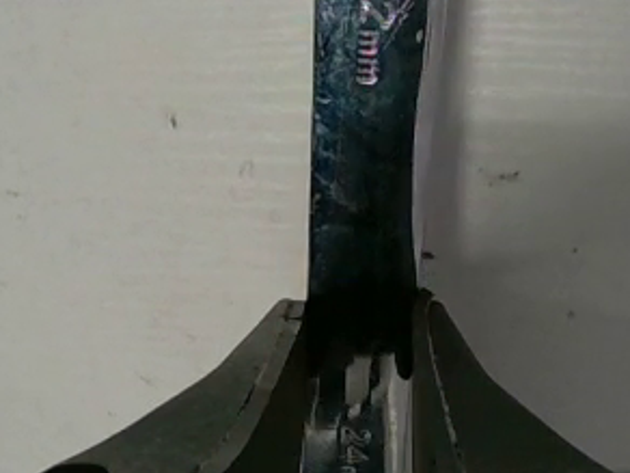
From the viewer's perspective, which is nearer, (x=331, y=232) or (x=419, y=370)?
(x=419, y=370)

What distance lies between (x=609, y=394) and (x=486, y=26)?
0.070m

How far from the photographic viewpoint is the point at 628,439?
15.2 cm

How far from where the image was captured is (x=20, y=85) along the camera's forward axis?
16.7 cm

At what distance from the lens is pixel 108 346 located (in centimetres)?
18.8

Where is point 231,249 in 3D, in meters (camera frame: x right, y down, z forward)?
(-0.016, 0.002, 0.166)

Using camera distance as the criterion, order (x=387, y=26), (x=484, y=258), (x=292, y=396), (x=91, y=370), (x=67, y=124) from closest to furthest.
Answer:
(x=292, y=396), (x=387, y=26), (x=484, y=258), (x=67, y=124), (x=91, y=370)

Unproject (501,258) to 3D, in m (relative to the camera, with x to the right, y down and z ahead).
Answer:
(0.033, 0.004, 0.145)

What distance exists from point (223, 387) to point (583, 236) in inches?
2.68

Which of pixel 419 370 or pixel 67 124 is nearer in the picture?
pixel 419 370

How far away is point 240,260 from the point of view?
0.544ft

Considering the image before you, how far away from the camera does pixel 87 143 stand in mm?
167

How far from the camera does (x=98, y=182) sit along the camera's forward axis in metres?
0.170

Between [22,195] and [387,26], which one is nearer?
[387,26]

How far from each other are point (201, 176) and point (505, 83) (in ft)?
0.197

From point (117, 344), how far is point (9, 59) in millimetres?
63

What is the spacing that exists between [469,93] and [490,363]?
52 mm

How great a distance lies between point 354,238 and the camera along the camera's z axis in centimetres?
13.8

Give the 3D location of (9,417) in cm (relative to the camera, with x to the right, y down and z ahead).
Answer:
(-7.2, 4.3, 21.0)

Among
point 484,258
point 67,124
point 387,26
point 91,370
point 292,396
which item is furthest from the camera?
point 91,370

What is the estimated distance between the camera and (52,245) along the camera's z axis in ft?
0.595

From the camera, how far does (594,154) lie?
0.132 meters

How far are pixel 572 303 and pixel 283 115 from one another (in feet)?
0.198
